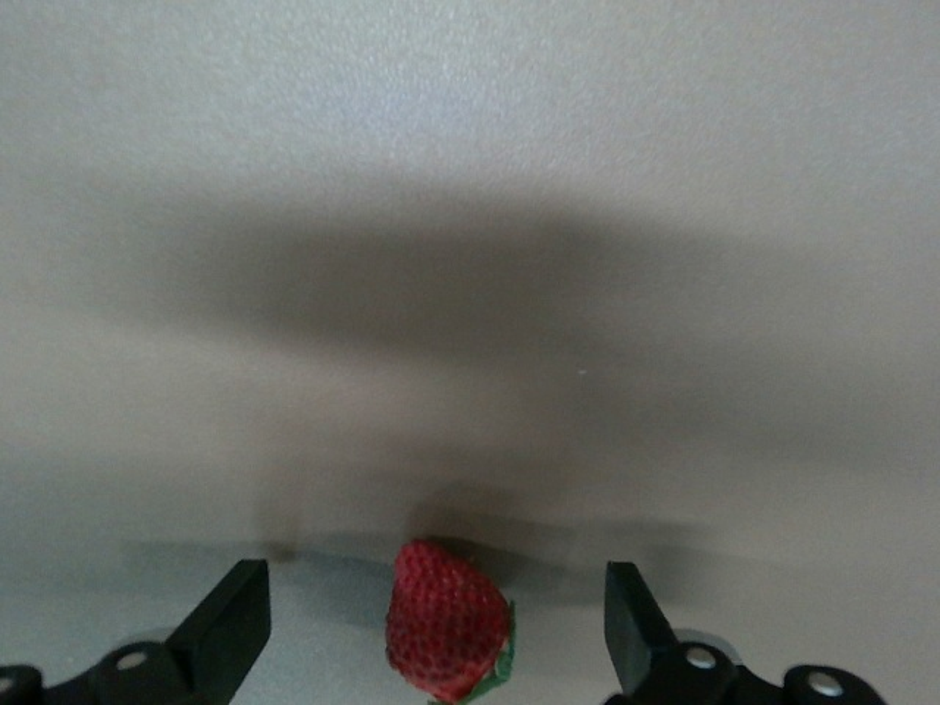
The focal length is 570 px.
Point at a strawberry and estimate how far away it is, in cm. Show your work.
Location: (448, 624)
Edges: (389, 615), (512, 633)
Span in pixels = √((512 − 389)² + (633 − 615)²) = 124 px
True span ≈ 3.1 cm
Depth = focal length × true span ÷ span in pixels = 570 × 3.1 ÷ 124 = 14.2 cm
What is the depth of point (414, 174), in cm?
11.8
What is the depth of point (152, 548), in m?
0.14
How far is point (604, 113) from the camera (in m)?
0.12
